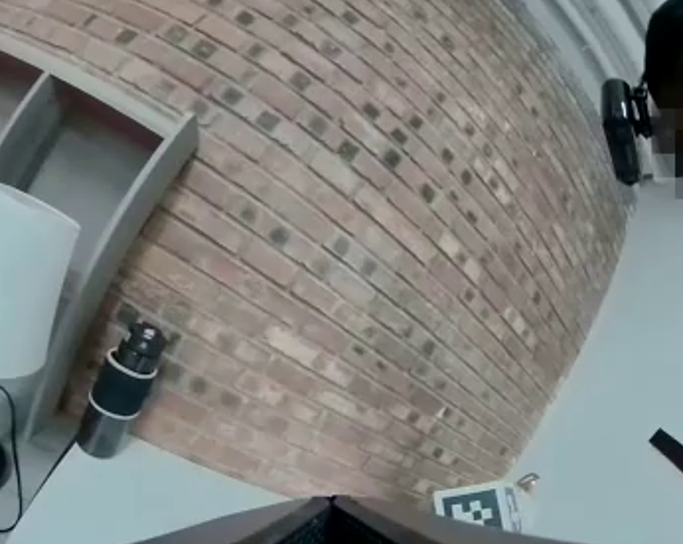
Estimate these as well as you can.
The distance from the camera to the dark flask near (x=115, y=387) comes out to 37.5 centimeters.
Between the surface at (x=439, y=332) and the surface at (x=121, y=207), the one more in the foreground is the surface at (x=121, y=207).
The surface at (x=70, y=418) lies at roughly 41.5 centimeters from the camera.
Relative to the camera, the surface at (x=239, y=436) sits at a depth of 56.3 centimeters.
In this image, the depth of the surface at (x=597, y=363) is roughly 94.0 centimeters.
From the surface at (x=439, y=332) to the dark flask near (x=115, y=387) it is 71.8 centimeters.
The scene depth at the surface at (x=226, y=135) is 56.7 centimeters.
